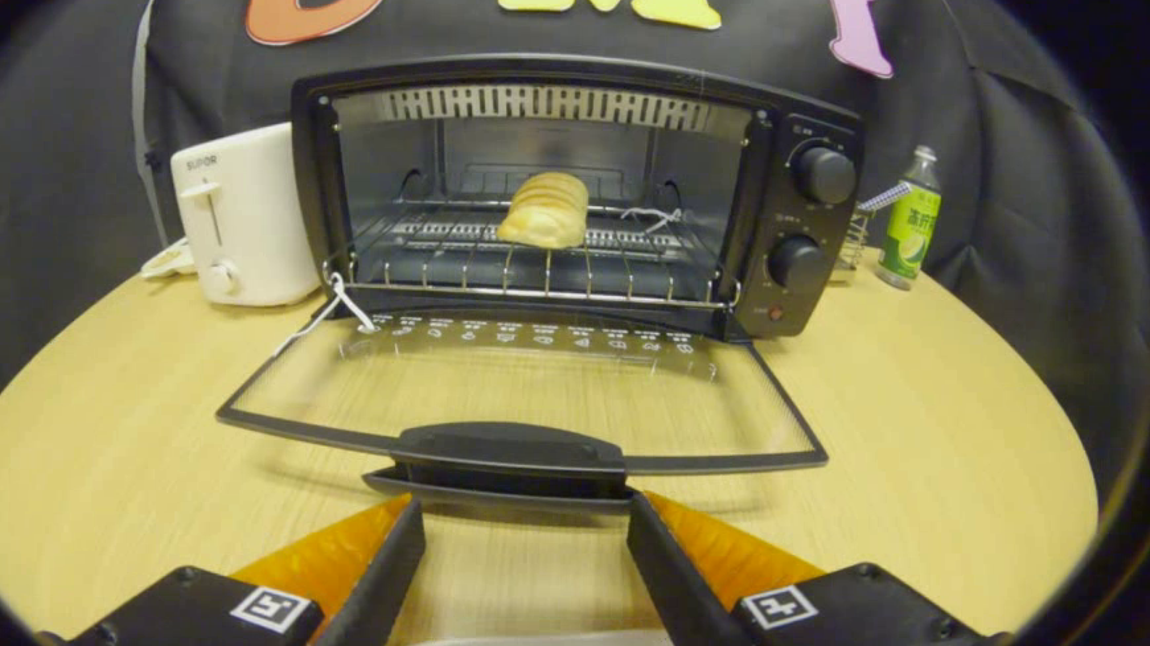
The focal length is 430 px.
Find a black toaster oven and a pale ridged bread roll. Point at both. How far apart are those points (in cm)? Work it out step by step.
Black toaster oven: pixel (714, 161), depth ≈ 23.0 cm
Pale ridged bread roll: pixel (545, 223), depth ≈ 22.7 cm
Difference across the image ≈ 12.1 cm
Depth difference = 23.0 − 22.7 = 0.3 cm
Distance = √(difference across the image² + depth difference²) = √(12.1² + 0.3²) = 12.1 cm
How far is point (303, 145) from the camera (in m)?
0.193
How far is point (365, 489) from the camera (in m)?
0.169
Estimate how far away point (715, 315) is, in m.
0.249
